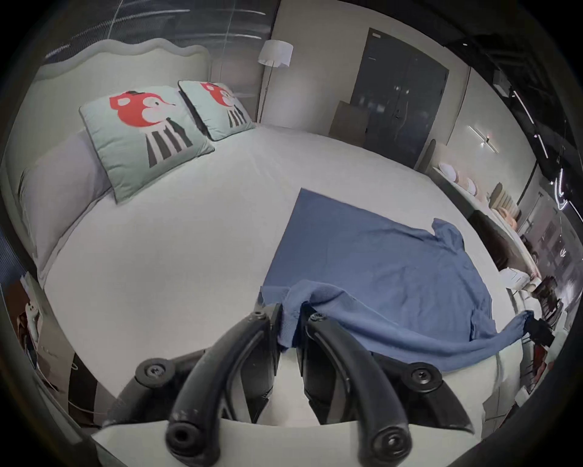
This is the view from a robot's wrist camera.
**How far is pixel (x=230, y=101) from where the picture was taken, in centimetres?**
75.3 centimetres

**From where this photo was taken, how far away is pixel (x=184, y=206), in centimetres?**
33.5 centimetres

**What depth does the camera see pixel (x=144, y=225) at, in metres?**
0.274 metres

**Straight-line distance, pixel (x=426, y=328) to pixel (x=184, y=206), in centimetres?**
54.8 centimetres

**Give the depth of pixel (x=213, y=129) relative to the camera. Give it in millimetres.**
674 millimetres

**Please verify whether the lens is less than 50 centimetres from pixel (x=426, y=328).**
yes

